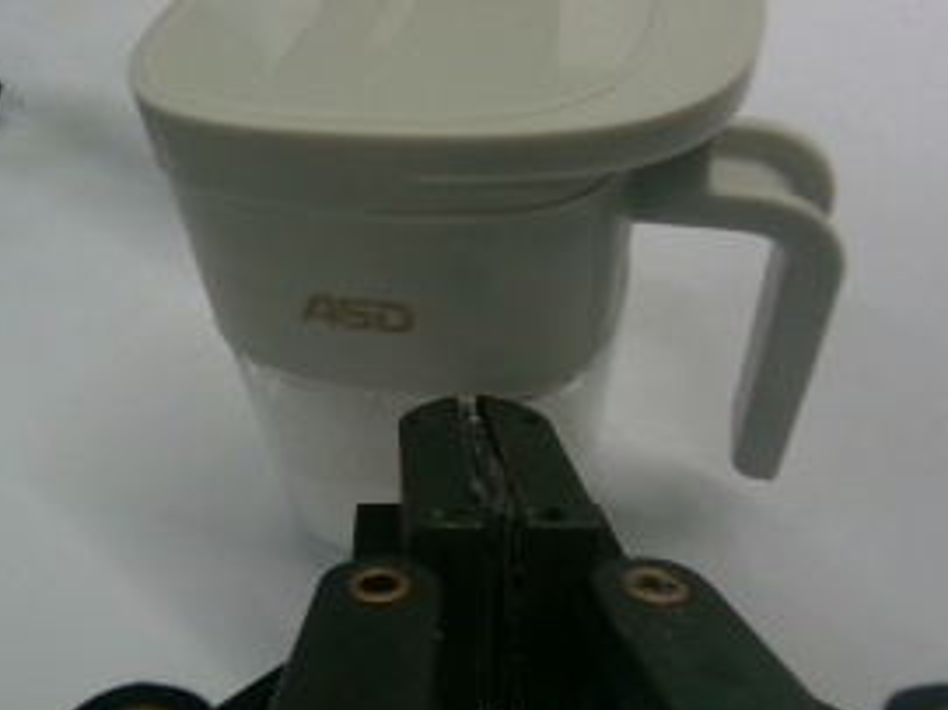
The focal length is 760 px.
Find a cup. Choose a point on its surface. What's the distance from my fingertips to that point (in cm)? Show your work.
Where the fingertips would meet: at (464, 463), depth ≈ 11.2 cm
Cup: at (425, 152), depth ≈ 9.0 cm
Ahead = object depth − fingertip depth = 9.0 − 11.2 = -2.2 cm
Right of the fingertips ≈ -0.6 cm
Down from the fingertips ≈ -3.8 cm
Total distance = √(ahead² + right² + down²) = √((-2.2)² + (-0.6)² + (-3.8)²) = 4.4 cm
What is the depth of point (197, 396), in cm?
22.2
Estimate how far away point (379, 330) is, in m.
0.113
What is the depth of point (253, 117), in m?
0.094
